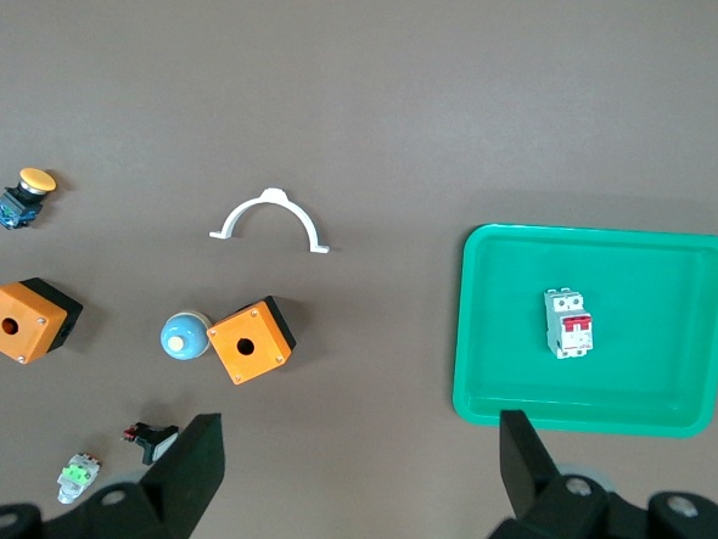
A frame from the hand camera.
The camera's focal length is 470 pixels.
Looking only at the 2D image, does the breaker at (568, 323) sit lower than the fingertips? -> no
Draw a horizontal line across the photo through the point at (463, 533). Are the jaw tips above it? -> yes
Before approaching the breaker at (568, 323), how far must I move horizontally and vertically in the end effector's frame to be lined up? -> right: 8.6 in; down: 2.8 in
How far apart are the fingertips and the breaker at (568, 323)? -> 17.3 in
